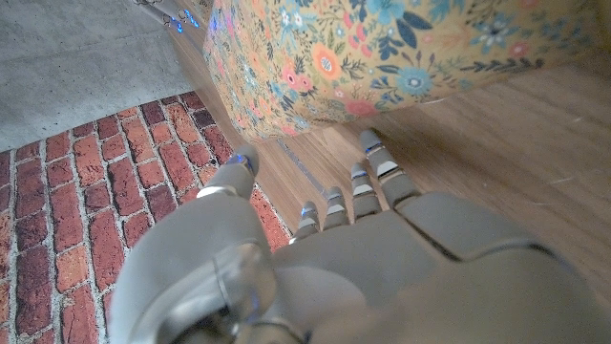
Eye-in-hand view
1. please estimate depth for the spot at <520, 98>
91 millimetres, roughly.
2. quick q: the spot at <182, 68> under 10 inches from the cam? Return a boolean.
false
